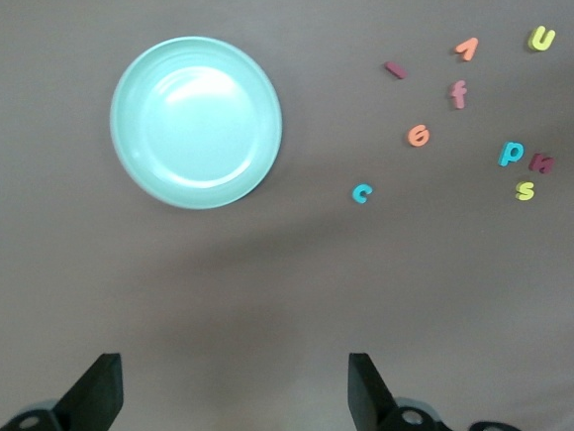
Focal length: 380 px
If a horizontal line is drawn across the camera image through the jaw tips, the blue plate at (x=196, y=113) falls above it.
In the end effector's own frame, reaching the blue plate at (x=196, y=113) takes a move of 6.7 cm to the left, 16.0 cm up and 31.4 cm forward.
